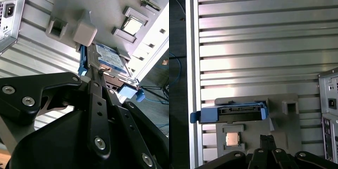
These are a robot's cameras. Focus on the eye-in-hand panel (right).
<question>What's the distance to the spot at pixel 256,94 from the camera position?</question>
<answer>~36.9 centimeters</answer>
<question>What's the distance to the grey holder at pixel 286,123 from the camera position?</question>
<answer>~35.3 centimeters</answer>
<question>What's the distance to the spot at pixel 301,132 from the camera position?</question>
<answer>~35.3 centimeters</answer>
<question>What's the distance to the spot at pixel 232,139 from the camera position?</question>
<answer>~34.9 centimeters</answer>
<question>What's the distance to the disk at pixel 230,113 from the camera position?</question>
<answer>~21.6 centimeters</answer>
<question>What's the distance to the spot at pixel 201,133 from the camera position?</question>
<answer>~37.4 centimeters</answer>
